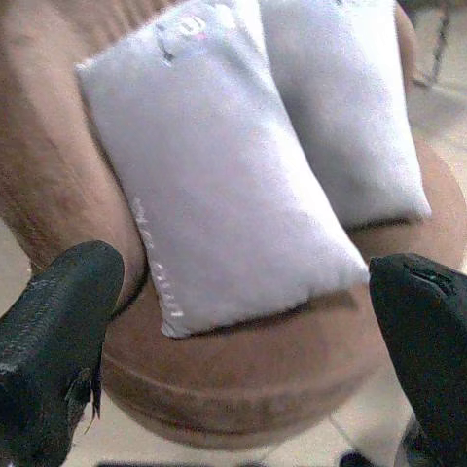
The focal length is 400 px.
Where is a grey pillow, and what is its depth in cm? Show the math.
Pixel: (243, 235)
Opposite edges: (126, 195), (294, 135)
Span in pixels = sqrt((294 - 126)^2 + (195 - 135)^2) = 178 px
True span: about 23.1 cm
Distance from the camera = focal length * true span / span in pixels = 400 * 23.1 / 178 = 51.9 cm
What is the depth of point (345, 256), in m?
0.491
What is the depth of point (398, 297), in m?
0.090
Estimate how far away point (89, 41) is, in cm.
59.4
